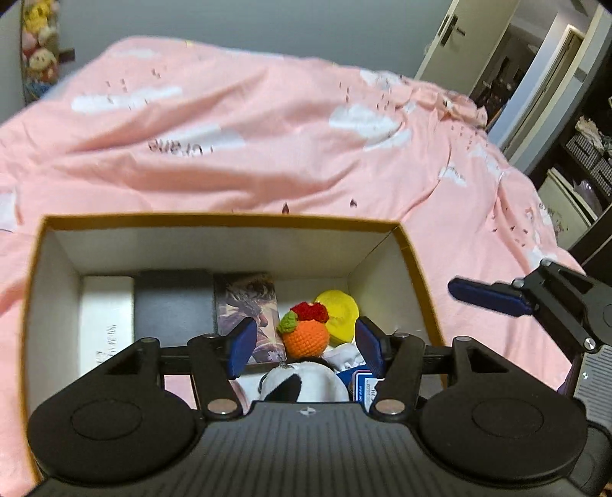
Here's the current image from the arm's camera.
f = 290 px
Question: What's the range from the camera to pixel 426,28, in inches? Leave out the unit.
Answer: 51.7

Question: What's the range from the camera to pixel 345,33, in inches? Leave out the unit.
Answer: 54.4

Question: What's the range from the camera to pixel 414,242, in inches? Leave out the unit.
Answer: 11.8

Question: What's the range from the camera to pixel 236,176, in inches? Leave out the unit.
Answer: 12.7

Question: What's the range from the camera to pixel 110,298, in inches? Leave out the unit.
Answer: 7.6

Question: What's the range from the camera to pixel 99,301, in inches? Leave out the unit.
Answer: 7.4

